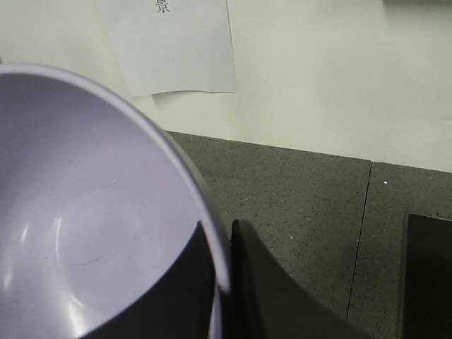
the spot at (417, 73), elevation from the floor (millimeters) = 178
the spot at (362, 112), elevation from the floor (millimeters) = 103
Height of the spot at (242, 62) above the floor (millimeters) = 183
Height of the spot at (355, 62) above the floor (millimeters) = 191
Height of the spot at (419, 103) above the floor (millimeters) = 128
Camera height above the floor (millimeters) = 456
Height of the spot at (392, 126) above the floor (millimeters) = 80
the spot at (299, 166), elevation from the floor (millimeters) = 0
